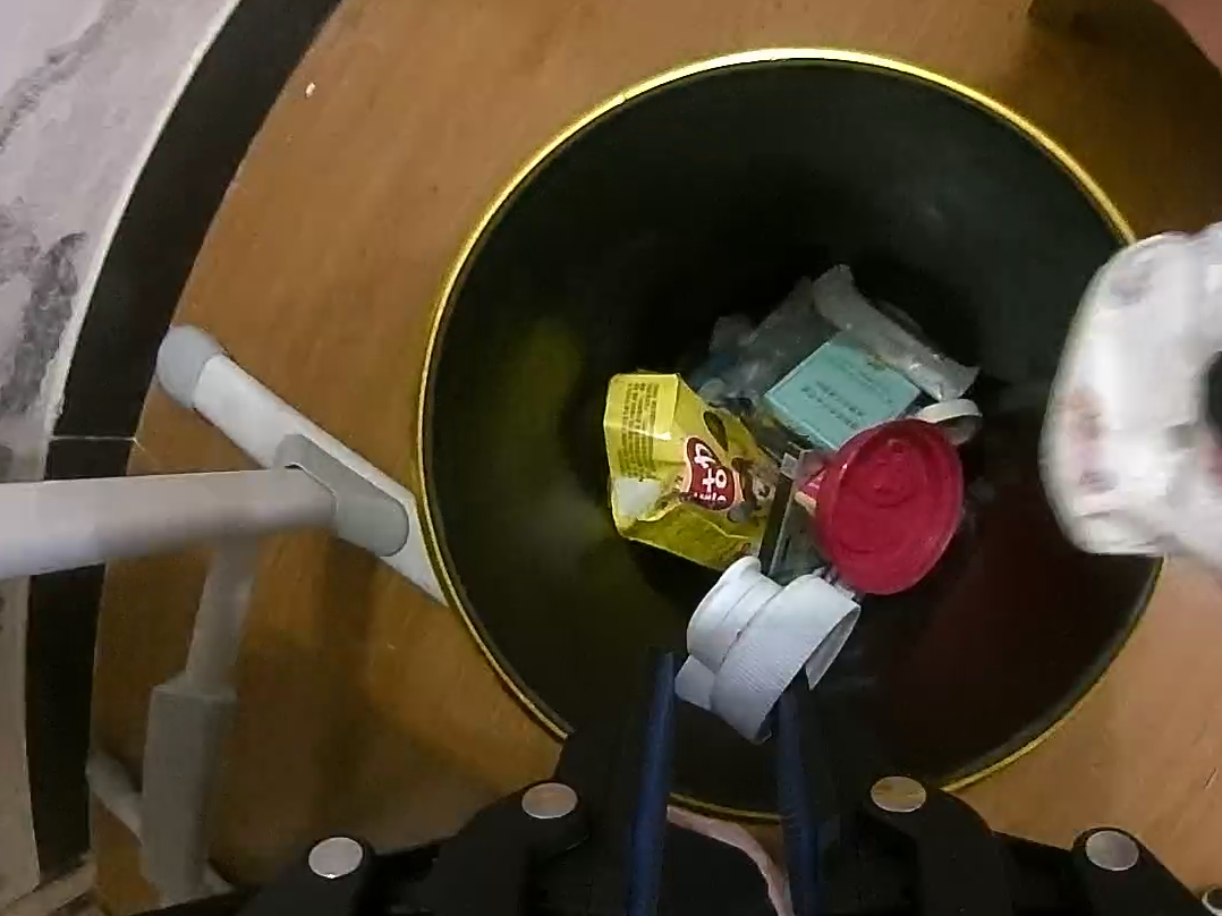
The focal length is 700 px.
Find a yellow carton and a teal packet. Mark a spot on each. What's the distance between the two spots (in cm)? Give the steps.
Yellow carton: at (670, 466), depth ≈ 33.5 cm
Teal packet: at (842, 392), depth ≈ 35.0 cm
Difference across the image ≈ 9.5 cm
Depth difference = 35.0 - 33.5 = 1.5 cm
Total distance = sqrt(difference across the image^2 + depth difference^2) = sqrt(9.5^2 + 1.5^2) = 9.6 cm
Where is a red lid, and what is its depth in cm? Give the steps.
Position in the image: (891, 490)
Edge pixels: (868, 429), (913, 587)
Size in pixels = sqrt((913 - 868)^2 + (587 - 429)^2) = 164 px
True size ≈ 8.4 cm
Distance = focal length * true size / size in pixels = 700 * 8.4 / 164 = 35.9 cm
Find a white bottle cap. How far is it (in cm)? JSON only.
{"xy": [763, 637], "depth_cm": 13.1}
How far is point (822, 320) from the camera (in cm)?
36.3
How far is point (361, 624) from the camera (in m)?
0.512
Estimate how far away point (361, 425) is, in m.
0.502
